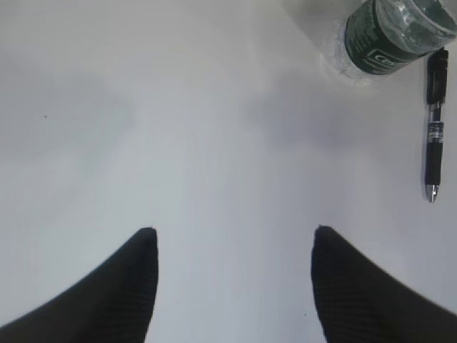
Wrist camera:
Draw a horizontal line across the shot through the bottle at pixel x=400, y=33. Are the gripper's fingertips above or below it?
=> Below
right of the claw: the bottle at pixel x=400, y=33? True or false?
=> True
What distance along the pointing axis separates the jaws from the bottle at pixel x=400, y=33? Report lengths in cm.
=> 14.7
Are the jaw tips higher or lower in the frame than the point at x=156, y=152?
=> Lower
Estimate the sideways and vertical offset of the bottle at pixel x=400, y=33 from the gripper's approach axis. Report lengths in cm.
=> right: 10.9, up: 6.7
